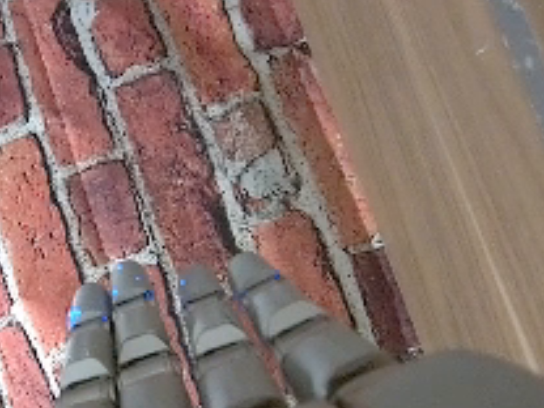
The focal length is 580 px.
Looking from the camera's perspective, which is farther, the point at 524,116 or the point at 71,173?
the point at 71,173

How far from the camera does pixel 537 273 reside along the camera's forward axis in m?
0.353

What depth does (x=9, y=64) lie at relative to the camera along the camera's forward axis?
54.3 centimetres

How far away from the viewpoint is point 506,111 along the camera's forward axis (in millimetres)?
340

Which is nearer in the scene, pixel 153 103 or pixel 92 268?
pixel 92 268

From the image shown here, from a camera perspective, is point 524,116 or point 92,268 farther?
point 92,268

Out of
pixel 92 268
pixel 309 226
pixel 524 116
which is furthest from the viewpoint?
pixel 309 226

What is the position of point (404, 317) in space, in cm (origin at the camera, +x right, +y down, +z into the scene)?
(10.0, 9.0, 54.4)

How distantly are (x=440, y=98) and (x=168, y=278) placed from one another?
0.756 ft

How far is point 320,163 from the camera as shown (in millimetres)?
572

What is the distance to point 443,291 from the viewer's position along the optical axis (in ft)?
1.536

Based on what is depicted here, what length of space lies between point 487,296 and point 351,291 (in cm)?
14.2

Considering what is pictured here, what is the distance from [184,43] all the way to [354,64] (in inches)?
6.54

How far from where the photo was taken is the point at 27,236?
491mm

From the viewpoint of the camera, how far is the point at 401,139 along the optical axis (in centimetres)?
46.3

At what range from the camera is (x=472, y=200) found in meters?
0.393

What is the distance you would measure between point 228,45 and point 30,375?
1.120 ft

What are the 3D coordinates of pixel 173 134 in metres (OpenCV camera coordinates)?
(-0.090, -0.058, 0.544)

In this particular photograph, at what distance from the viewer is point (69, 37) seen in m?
0.563

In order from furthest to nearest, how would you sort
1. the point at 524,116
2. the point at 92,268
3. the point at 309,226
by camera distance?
the point at 309,226
the point at 92,268
the point at 524,116

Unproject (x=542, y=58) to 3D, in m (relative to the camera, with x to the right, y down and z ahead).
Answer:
(0.101, -0.051, 0.305)

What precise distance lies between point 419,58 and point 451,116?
0.040 metres

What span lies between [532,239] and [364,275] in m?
0.208
